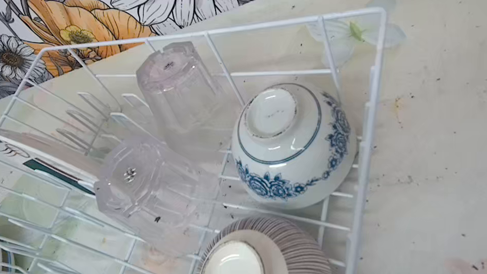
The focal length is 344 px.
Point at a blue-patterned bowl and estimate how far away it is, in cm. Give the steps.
Pixel: (294, 147)
Edges: (236, 165), (348, 124)
Apparent size = √((348 − 236)² + (165 − 124)²) = 119 px
Actual size ≈ 10.0 cm
Distance from the camera = focal length × actual size ÷ apparent size = 344 × 10.0 ÷ 119 = 28.9 cm
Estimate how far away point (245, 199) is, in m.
0.351
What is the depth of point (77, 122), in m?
0.563
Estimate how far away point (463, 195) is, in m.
0.267
